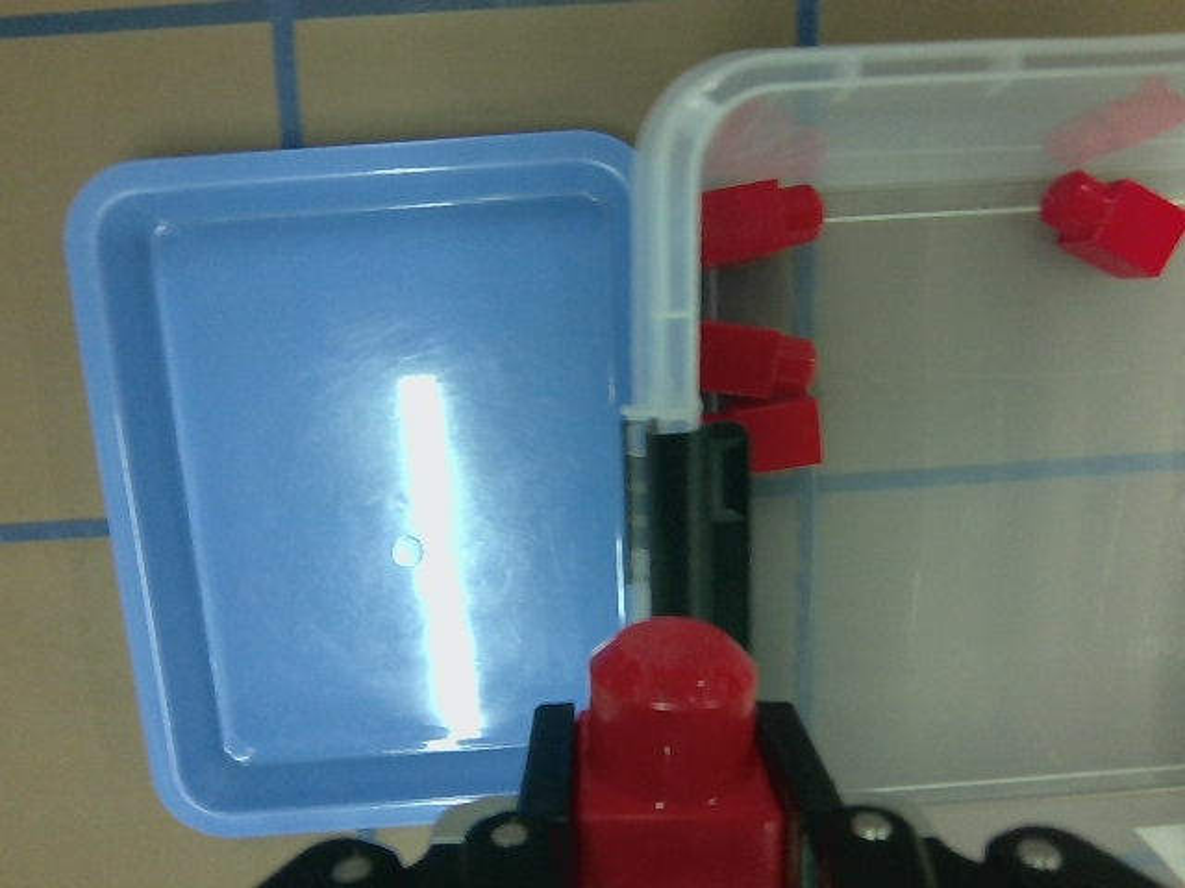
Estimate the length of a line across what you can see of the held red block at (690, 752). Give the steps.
True span ~ 2.8 cm
Edges: (578, 752), (760, 752)
Span in pixels = 760 - 578 = 182 px
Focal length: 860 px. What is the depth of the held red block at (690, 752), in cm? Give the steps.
Distance = focal length * true span / span in pixels = 860 * 2.8 / 182 = 13.2 cm
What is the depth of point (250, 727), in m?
0.450
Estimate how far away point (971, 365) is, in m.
0.421
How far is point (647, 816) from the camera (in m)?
0.117
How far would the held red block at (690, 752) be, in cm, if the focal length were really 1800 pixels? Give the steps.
Distance = focal length * true span / span in pixels = 1800 * 2.8 / 182 = 27.7 cm
